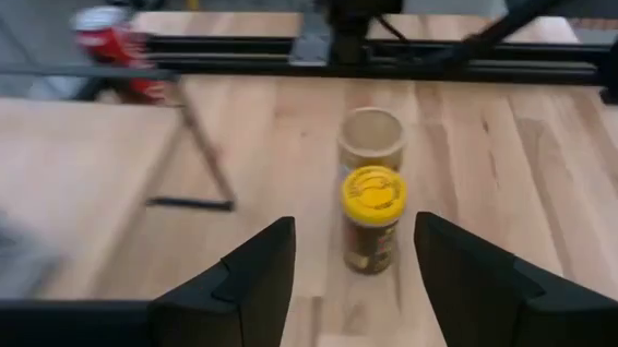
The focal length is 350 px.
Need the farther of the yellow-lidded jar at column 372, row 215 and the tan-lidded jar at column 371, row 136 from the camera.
tan-lidded jar
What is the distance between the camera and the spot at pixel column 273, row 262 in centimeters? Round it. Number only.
8
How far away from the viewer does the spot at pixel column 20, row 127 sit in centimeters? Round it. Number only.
27
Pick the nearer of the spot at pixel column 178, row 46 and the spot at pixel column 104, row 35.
spot at pixel column 104, row 35
